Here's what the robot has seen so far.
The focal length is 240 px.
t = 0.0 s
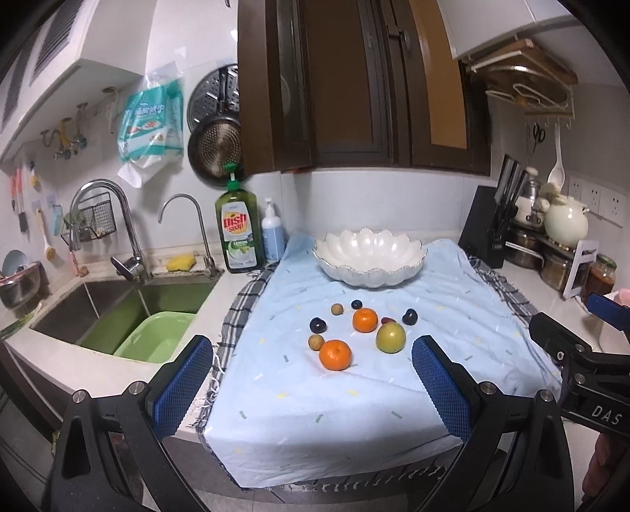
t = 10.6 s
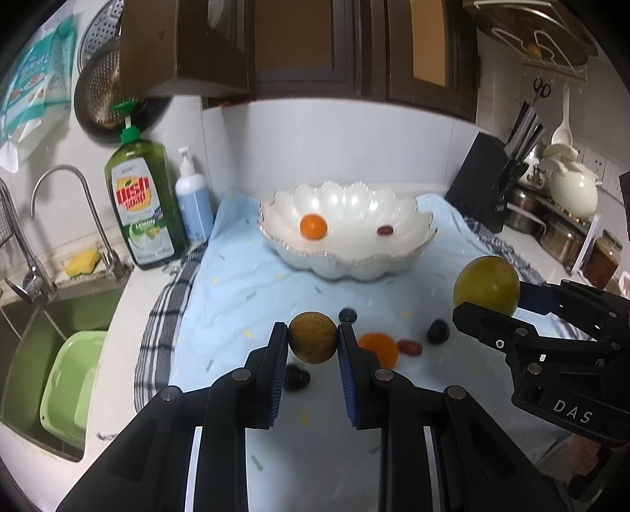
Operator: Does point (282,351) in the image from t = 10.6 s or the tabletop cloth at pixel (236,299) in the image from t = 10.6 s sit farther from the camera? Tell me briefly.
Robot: The tabletop cloth at pixel (236,299) in the image from t = 10.6 s is farther.
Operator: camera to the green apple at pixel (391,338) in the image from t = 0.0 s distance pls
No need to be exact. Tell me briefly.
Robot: Around 35 cm.
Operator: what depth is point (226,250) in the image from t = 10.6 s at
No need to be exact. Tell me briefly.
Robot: The depth is 41 cm.
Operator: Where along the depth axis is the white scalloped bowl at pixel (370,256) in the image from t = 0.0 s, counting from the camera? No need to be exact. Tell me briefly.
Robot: Looks like 68 cm.
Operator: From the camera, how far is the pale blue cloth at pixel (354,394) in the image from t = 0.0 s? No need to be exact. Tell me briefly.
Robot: It's roughly 29 cm from the lens.
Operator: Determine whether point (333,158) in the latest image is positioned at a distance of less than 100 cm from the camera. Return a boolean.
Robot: true
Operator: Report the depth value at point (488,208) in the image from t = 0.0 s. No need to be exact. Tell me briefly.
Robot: 53 cm.
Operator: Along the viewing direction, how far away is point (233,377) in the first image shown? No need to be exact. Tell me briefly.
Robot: It's 32 cm away.
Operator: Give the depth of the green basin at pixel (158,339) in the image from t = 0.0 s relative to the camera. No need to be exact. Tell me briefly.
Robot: Estimated at 67 cm.
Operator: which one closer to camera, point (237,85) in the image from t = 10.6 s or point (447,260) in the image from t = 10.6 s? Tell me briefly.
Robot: Point (237,85) in the image from t = 10.6 s, I think.
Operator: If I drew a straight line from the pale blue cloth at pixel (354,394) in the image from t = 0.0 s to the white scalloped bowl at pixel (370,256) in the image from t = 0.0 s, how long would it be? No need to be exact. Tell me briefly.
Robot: Just about 45 cm.
